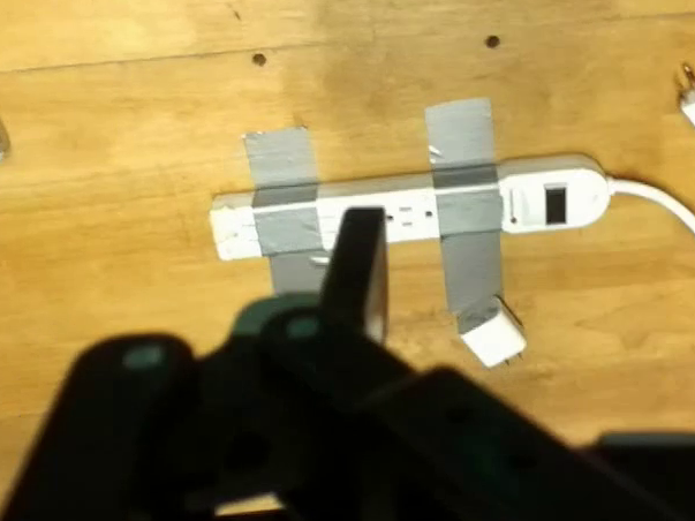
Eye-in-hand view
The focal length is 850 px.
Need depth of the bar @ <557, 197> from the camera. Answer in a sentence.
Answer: The picture puts the bar @ <557, 197> at a depth of 23.6in.
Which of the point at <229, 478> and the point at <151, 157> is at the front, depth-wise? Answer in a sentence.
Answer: Checking the point at <229, 478> against the point at <151, 157>, the one with less depth is the point at <229, 478>.
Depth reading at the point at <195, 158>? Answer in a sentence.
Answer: The camera sees the point at <195, 158> at a depth of 24.9in.
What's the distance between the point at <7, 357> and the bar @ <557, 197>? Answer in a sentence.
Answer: The point at <7, 357> and the bar @ <557, 197> sit about 18.4in from each other.
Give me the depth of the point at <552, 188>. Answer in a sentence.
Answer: The camera sees the point at <552, 188> at a depth of 23.5in.
